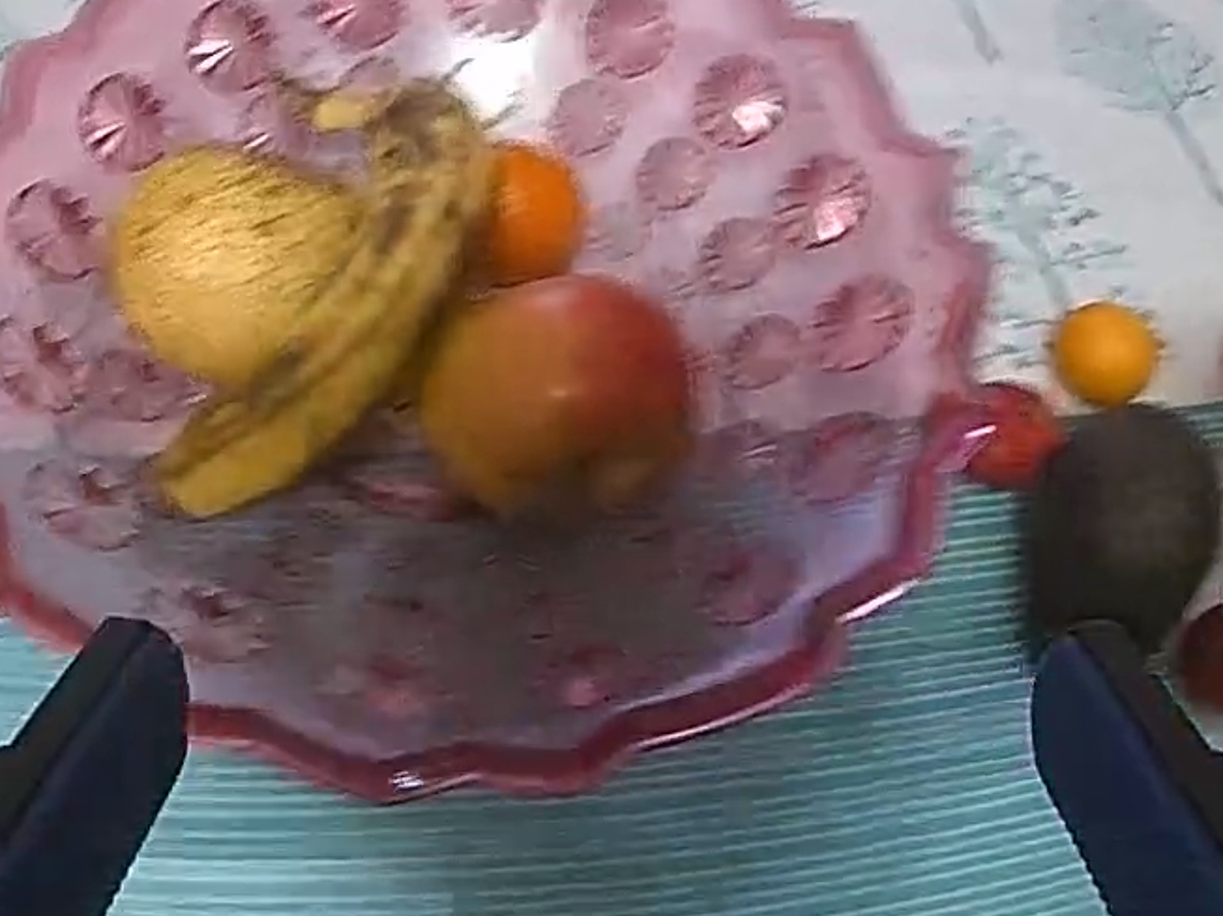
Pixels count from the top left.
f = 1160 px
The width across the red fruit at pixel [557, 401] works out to 6.6 centimeters.
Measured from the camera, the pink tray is 25.5 centimeters away.
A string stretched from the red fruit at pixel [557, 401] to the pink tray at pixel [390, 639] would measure 6.7 centimeters.
